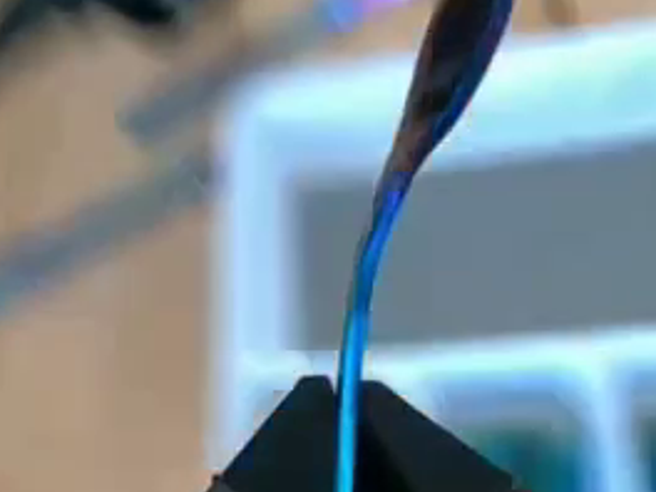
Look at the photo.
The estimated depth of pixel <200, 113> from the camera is 39.5 centimetres.
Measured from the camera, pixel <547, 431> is 27.1 centimetres away.
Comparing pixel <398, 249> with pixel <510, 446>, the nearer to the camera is pixel <510, 446>.
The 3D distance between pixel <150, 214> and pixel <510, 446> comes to 18.9 centimetres.
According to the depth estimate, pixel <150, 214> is 36.8 centimetres from the camera.
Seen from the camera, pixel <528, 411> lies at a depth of 27.2 centimetres.
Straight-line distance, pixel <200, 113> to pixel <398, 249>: 12.7 centimetres.
